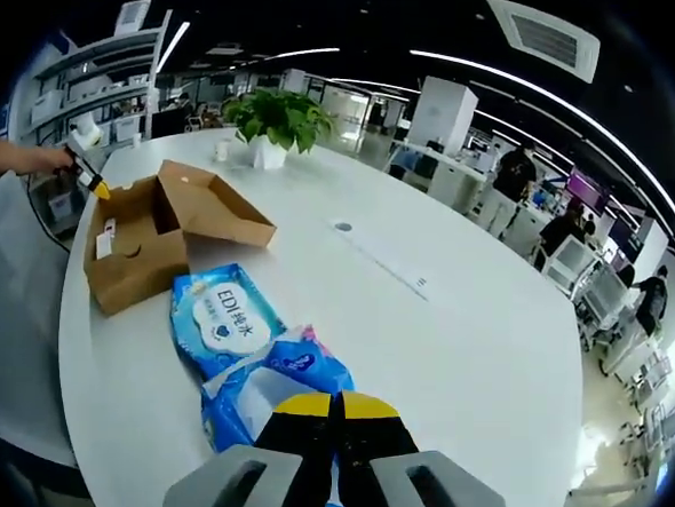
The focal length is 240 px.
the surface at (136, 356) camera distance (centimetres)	19.3
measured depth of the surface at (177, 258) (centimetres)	27.7
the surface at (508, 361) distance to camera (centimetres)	31.0
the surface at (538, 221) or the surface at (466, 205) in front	surface at (538, 221)
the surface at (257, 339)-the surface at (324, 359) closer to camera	surface at (324, 359)
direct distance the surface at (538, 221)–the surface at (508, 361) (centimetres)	269.5
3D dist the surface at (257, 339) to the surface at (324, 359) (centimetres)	14.2
